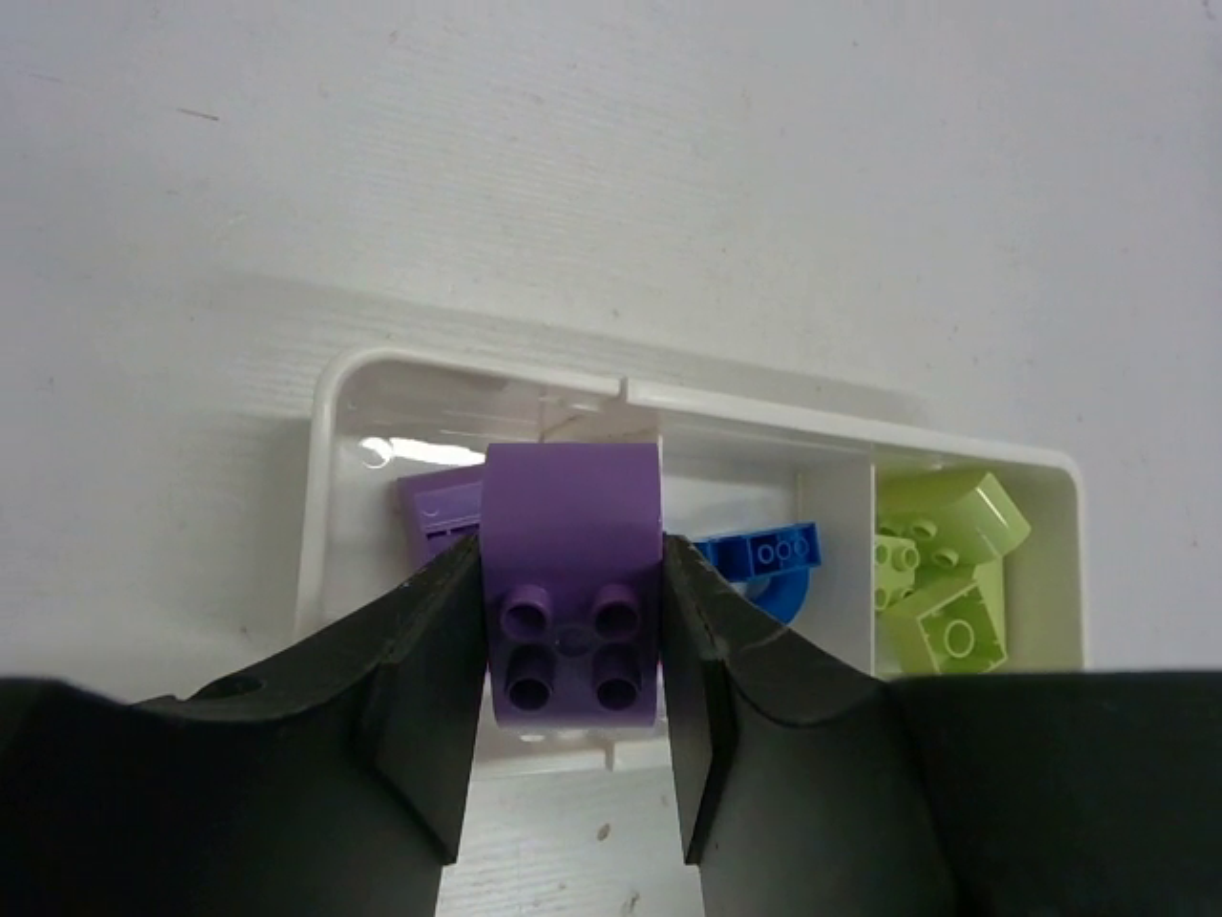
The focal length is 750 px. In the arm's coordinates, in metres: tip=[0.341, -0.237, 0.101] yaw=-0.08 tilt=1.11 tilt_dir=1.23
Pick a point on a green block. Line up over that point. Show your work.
Green block: at (944, 635)
Where the gripper would land: (585, 550)
Gap right in the picture: about 0.162 m
Gap up in the picture: about -0.025 m
Picture right, in the arm's axes = (cos(yaw), sin(yaw)) = (cos(-0.08), sin(-0.08)) = (0.997, -0.080)
Picture up, in the arm's axes = (-sin(yaw), cos(yaw)) = (0.080, 0.997)
Move = gap right * picture right + gap up * picture up = 0.162 * (0.997, -0.080) + (-0.025) * (0.080, 0.997) = (0.160, -0.038) m
Target = tip + move = (0.341, -0.237) + (0.160, -0.038) = (0.501, -0.275) m
Distance to move = sqrt(0.160^2 + (-0.038)^2) = 0.164 m
Lined up before moving (within 0.02 m)? 0.164 >= 0.02, so no
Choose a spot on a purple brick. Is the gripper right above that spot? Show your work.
Purple brick: at (569, 526)
Where the gripper would land: (585, 550)
Gap right in the picture: about -0.010 m
Gap up in the picture: about 0.003 m
Picture right, in the arm's axes = (cos(yaw), sin(yaw)) = (cos(-0.08), sin(-0.08)) = (0.997, -0.080)
Picture up, in the arm's axes = (-sin(yaw), cos(yaw)) = (0.080, 0.997)
Move = gap right * picture right + gap up * picture up = -0.010 * (0.997, -0.080) + 0.003 * (0.080, 0.997) = (-0.010, 0.004) m
Target = tip + move = (0.341, -0.237) + (-0.010, 0.004) = (0.331, -0.233) m
Distance to move = sqrt((-0.010)^2 + 0.004^2) = 0.011 m
Lined up (within 0.02 m)? 0.011 < 0.02, so yes
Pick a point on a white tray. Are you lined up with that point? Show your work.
White tray: at (749, 463)
Where the gripper would land: (585, 550)
Gap right in the picture: about 0.102 m
Gap up in the picture: about 0.036 m
Picture right, in the arm's axes = (cos(yaw), sin(yaw)) = (cos(-0.08), sin(-0.08)) = (0.997, -0.080)
Picture up, in the arm's axes = (-sin(yaw), cos(yaw)) = (0.080, 0.997)
Move = gap right * picture right + gap up * picture up = 0.102 * (0.997, -0.080) + 0.036 * (0.080, 0.997) = (0.105, 0.028) m
Target = tip + move = (0.341, -0.237) + (0.105, 0.028) = (0.446, -0.209) m
Distance to move = sqrt(0.105^2 + 0.028^2) = 0.109 m
Lined up (within 0.02 m)? 0.109 >= 0.02, so no
